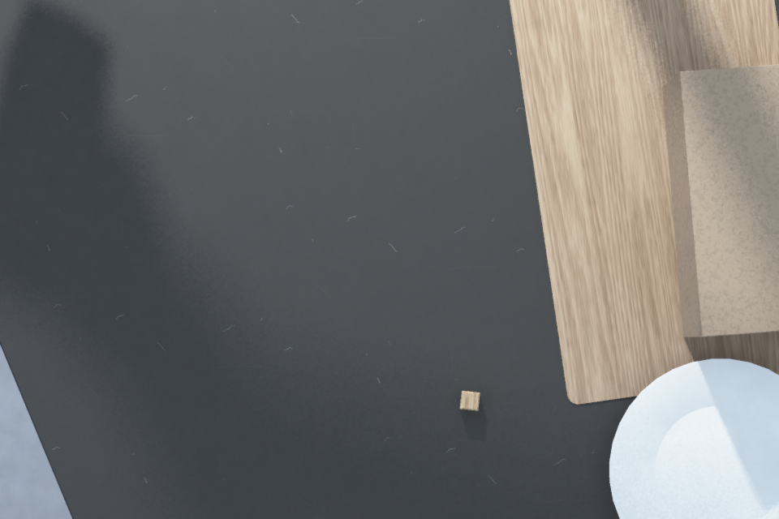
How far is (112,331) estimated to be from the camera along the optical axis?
1519 mm

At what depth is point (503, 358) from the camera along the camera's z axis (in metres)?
1.518

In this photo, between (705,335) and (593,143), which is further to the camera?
(593,143)

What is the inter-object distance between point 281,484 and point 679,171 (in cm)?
49.7

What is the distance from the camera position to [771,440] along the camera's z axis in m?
1.510

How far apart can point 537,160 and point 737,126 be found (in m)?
0.203

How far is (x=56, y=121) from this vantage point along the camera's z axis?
5.016 ft

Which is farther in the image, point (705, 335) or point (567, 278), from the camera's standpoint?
point (567, 278)

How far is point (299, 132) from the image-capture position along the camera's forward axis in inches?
60.19

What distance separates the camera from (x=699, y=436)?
151.0 cm

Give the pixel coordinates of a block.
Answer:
[470,401]

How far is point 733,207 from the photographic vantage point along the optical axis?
1432 mm

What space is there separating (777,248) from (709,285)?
0.073 metres

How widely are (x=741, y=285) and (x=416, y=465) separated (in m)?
0.362

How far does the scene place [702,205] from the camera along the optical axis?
143.2 centimetres

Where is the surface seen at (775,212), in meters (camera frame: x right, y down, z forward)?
(0.362, -0.045, 1.432)

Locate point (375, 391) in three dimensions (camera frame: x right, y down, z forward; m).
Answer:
(-0.014, 0.131, 1.516)
